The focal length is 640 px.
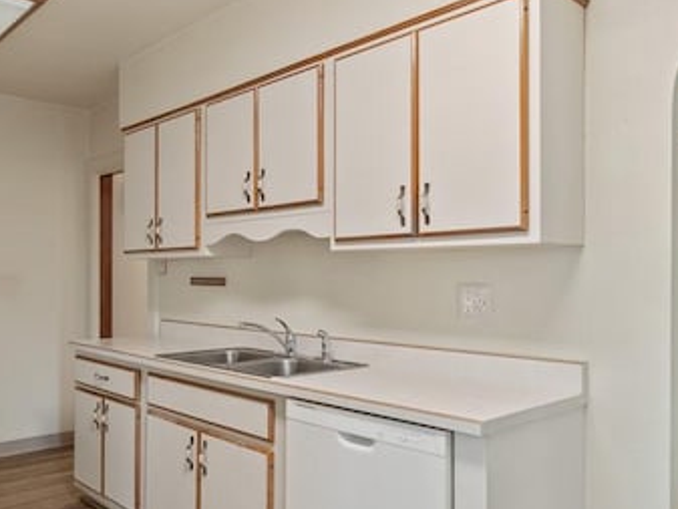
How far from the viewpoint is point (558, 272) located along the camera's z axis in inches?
90.2

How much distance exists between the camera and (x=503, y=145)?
208 cm

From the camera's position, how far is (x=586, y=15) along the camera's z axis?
2.29m

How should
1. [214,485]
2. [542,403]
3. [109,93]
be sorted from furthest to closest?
[109,93], [214,485], [542,403]

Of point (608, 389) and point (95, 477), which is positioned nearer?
point (608, 389)

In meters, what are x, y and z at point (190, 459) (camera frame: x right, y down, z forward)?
(-0.62, 0.86, 2.58)

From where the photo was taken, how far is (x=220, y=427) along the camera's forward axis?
8.08ft

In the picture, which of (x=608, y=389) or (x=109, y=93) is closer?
(x=608, y=389)

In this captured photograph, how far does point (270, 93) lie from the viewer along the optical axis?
2.75m

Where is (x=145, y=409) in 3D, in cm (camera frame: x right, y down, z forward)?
(-89, 72, 284)

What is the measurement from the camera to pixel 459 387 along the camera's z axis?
2.24m

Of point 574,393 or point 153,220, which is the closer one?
point 574,393

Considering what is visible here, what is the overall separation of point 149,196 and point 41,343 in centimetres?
180

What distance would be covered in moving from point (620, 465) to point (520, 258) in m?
0.73

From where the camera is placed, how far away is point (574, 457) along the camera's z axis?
2153 mm

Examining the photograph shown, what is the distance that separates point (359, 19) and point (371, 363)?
134 centimetres

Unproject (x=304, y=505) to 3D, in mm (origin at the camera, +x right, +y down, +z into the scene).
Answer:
(-118, 826, 2084)

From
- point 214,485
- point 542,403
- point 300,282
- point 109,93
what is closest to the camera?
point 542,403

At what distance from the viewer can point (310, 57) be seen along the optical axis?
2.60 metres

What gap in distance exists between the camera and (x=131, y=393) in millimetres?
2914

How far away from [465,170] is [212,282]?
5.95ft

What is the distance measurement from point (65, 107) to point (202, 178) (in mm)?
2166

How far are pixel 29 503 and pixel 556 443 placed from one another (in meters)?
2.78
